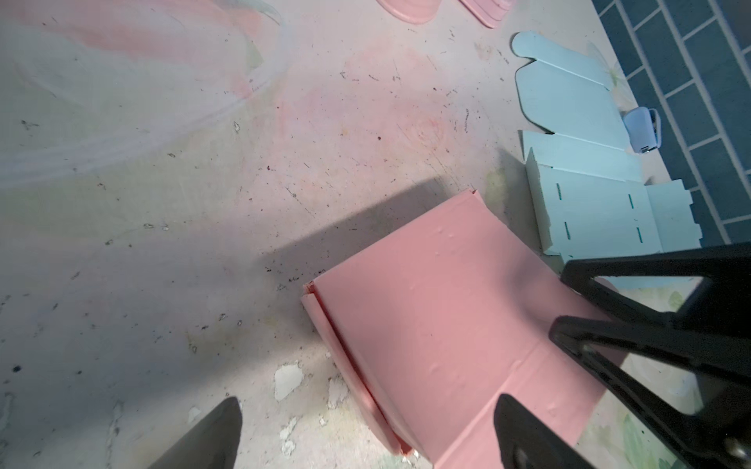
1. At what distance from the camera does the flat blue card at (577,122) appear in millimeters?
~355 millimeters
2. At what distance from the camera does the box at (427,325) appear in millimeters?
~152 millimeters
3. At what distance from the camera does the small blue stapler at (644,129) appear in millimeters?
~386 millimeters
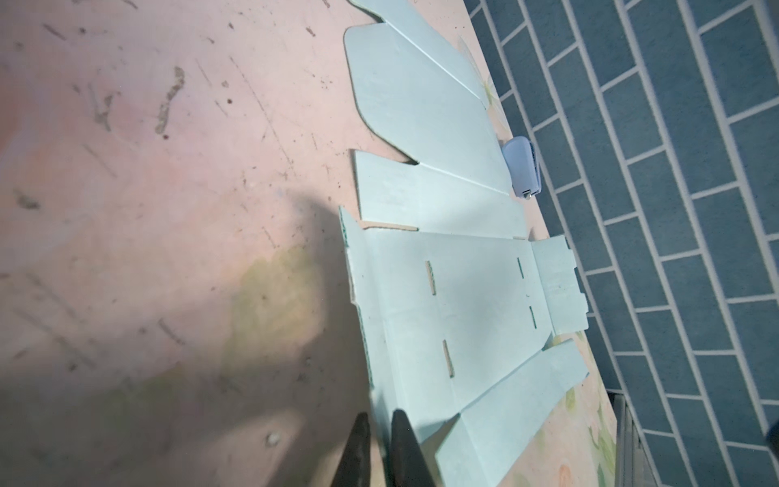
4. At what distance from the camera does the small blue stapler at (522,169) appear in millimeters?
~305 millimeters
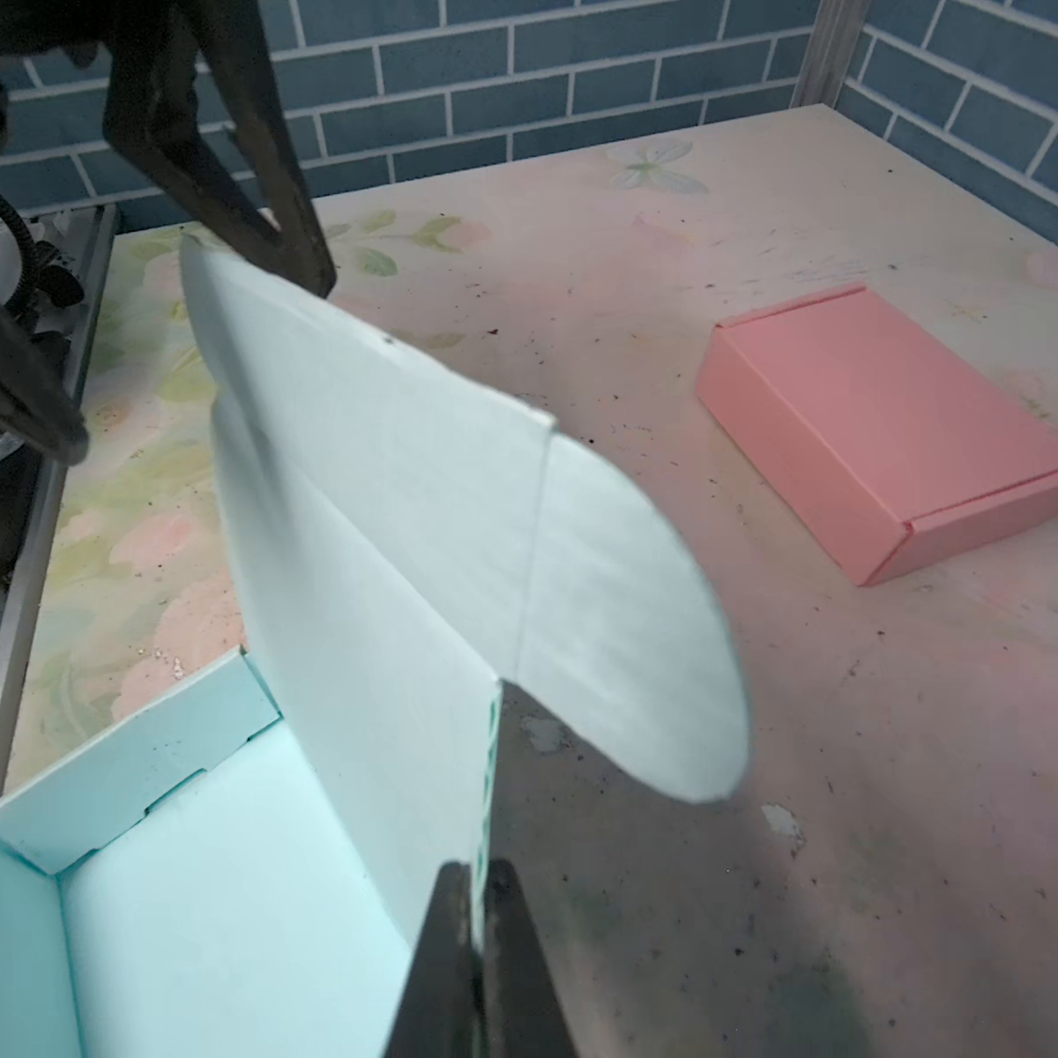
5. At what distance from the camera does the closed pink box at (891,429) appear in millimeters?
~288 millimeters
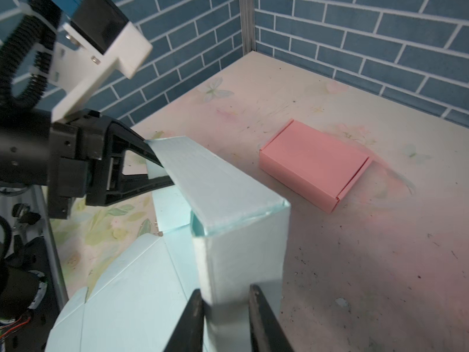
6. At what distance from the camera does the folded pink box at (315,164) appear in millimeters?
~329 millimeters
